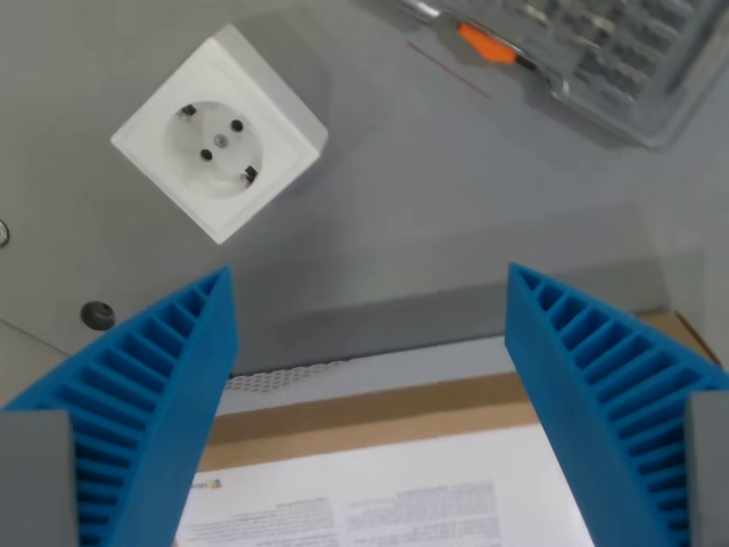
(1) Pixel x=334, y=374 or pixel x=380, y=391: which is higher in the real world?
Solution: Pixel x=380, y=391.
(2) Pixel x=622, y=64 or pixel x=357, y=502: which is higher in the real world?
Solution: Pixel x=357, y=502.
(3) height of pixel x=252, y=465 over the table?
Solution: 61 millimetres.
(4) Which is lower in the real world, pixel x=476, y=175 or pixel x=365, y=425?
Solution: Pixel x=476, y=175.
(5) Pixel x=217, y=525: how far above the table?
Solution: 62 millimetres.
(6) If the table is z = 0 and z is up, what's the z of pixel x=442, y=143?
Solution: 0 millimetres.
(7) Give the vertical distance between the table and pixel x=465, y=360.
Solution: 19 millimetres.
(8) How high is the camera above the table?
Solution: 324 millimetres.
